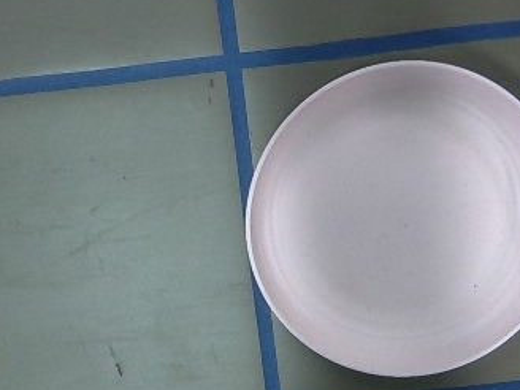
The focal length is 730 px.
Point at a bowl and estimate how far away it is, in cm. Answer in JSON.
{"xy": [409, 206], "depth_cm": 47.4}
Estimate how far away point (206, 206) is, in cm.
47.7
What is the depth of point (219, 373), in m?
0.502
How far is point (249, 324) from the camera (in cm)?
49.4
